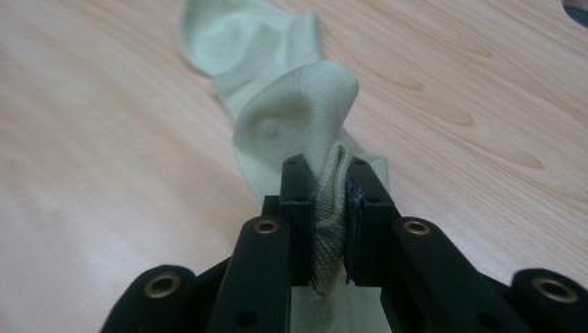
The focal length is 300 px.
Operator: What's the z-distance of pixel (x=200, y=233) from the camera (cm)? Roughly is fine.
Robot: 17 centimetres.
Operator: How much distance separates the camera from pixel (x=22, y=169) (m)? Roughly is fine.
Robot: 0.19 metres.
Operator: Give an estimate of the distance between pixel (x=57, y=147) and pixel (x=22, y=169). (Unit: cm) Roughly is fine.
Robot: 2 centimetres.
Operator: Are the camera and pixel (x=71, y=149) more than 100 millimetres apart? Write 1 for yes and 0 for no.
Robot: 1
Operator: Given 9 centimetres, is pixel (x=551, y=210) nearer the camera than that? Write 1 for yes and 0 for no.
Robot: 0
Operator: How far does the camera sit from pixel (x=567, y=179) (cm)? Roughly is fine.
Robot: 19 centimetres.
